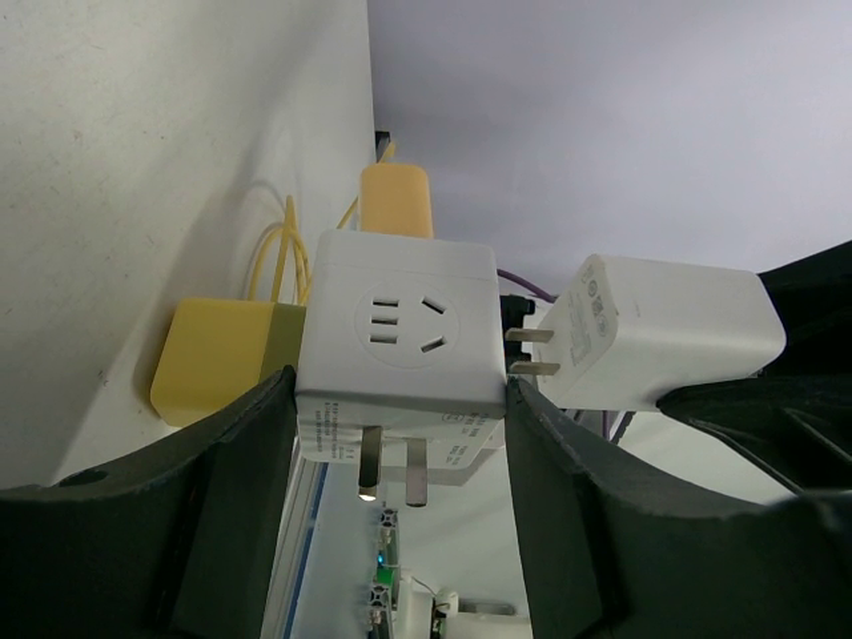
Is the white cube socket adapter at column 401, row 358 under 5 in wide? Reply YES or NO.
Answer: YES
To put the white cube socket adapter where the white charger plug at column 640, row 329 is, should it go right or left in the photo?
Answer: Right
